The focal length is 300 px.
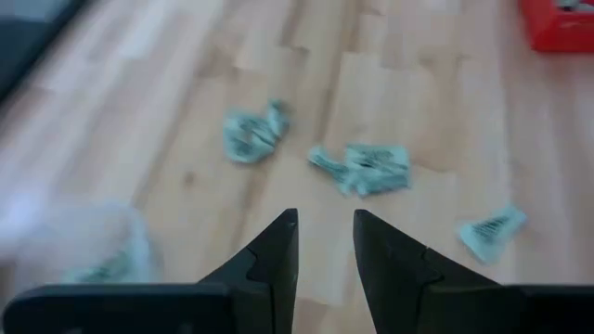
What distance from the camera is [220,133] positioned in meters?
0.328

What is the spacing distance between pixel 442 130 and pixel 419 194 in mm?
78

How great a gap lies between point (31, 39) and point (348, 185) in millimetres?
475

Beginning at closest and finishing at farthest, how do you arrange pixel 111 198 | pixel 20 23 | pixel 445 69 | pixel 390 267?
pixel 390 267 → pixel 111 198 → pixel 445 69 → pixel 20 23

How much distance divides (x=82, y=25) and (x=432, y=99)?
497 millimetres

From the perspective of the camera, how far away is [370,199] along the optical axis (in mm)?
279

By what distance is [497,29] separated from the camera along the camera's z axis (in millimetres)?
363

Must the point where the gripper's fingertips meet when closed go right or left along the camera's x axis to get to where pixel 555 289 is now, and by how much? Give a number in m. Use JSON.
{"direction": "right", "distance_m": 0.020}

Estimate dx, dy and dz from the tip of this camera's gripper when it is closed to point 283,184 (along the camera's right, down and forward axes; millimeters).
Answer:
(-26, -5, 185)

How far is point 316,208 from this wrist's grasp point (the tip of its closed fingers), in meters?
0.172

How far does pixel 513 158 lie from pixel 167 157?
13.72 inches

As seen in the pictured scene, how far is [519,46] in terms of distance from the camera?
0.348 meters

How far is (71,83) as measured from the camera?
15.12 inches

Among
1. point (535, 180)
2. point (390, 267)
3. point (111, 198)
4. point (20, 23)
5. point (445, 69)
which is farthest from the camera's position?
point (20, 23)

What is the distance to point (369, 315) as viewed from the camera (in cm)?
23.6

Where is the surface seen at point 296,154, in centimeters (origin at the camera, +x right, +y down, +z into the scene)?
(-0.3, -1.5, 30.8)

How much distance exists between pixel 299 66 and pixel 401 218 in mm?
214

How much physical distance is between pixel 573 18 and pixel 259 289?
40.7 centimetres

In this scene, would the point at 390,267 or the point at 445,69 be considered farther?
the point at 445,69

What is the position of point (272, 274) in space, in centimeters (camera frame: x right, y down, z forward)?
(-0.6, 2.1, 6.2)

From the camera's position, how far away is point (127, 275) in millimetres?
256

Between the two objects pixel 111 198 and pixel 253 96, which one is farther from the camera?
pixel 253 96

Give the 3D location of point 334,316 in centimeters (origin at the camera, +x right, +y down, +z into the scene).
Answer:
(2.8, 11.7, 23.8)

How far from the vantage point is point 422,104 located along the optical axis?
32.3 centimetres

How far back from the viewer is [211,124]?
1.098 ft

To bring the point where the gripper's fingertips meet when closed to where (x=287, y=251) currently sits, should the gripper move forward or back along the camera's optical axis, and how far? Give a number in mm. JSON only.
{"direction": "back", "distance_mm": 36}

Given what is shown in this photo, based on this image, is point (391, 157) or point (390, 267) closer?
point (390, 267)
